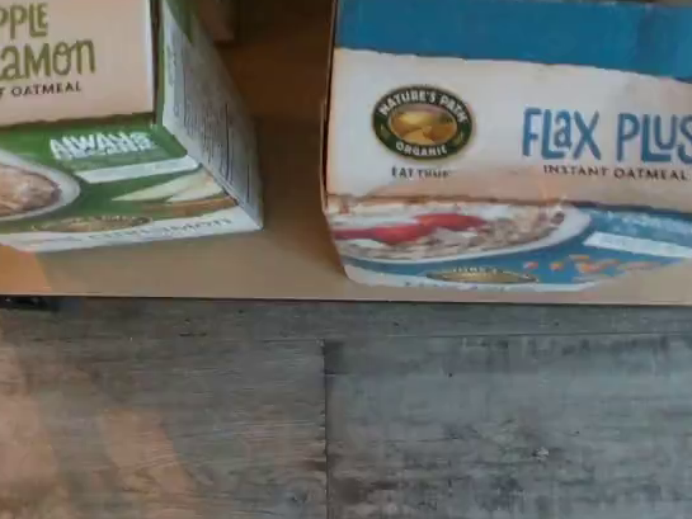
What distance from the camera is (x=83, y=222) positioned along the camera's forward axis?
1.084ft

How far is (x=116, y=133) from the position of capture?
0.219 metres

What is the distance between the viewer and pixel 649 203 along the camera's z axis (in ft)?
0.701

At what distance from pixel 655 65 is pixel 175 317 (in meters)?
0.354

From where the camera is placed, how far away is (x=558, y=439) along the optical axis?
0.479m

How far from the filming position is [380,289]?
0.413 m

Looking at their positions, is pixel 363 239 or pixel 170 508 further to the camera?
pixel 170 508

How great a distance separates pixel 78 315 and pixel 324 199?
334 millimetres

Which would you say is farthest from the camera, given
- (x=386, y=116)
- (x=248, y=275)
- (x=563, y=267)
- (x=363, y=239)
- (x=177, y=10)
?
(x=248, y=275)

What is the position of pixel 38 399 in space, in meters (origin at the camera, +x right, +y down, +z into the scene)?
(-0.197, 0.090, 0.499)

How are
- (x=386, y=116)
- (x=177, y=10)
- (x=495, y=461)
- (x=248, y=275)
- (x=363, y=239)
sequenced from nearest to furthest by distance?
(x=386, y=116) → (x=177, y=10) → (x=363, y=239) → (x=248, y=275) → (x=495, y=461)

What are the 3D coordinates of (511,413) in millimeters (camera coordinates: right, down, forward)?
(105, 97, 481)

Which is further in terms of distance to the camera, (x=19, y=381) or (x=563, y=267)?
(x=19, y=381)

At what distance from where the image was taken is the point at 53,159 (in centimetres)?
23.3

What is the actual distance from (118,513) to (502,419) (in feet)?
0.825

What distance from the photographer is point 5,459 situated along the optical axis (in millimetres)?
498

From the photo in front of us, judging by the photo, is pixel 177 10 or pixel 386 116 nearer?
pixel 386 116

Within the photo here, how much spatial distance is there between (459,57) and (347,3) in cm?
3.5

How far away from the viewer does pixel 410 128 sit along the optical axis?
0.719 feet

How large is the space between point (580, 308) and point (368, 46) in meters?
0.314

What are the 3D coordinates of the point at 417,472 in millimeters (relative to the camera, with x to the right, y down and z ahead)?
(45, 135, 482)

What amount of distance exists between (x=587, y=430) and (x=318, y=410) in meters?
0.171

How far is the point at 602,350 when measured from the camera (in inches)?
18.96
